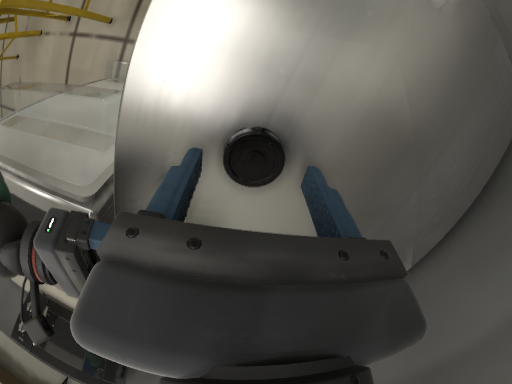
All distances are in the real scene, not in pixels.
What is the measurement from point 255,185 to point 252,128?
0.047 meters

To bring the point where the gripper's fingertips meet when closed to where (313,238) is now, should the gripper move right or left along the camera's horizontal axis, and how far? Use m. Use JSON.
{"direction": "right", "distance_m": 0.022}

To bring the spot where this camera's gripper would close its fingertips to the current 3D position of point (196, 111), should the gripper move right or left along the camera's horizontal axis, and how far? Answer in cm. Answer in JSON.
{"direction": "left", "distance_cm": 4.4}

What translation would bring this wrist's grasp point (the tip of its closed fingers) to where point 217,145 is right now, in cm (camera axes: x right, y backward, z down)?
(-3.0, -1.0, -2.0)

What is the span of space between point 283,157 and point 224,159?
0.046 meters

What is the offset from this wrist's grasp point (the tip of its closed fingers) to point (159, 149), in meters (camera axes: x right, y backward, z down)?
(-0.082, -0.009, -0.019)

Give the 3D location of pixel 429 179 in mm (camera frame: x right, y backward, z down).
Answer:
(213, -188, -15)

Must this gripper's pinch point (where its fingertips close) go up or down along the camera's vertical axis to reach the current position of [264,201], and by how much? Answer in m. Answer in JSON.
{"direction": "down", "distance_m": 0.027}

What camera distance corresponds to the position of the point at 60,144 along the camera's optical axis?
26.0 centimetres

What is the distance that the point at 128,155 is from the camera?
0.161 m

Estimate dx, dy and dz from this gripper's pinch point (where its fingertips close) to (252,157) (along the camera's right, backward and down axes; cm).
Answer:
(-0.2, -0.4, -0.9)

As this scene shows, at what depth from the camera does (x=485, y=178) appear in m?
0.190

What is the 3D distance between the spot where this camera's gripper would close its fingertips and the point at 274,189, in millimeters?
45

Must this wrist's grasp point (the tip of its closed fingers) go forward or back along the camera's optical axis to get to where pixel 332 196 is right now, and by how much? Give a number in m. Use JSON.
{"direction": "back", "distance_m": 0.032}

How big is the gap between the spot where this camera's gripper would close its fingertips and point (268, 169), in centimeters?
1.6

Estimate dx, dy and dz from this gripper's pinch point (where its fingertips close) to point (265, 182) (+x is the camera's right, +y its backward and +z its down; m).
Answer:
(0.009, -0.017, 0.010)

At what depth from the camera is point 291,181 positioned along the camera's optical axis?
7.27 inches

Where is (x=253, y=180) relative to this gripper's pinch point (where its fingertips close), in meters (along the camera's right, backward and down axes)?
(-0.001, -0.017, 0.008)

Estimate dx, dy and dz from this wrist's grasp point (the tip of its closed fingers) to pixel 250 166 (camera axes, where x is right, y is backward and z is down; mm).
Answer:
(-3, -9, -2)

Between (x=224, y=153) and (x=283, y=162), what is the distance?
4.6 centimetres
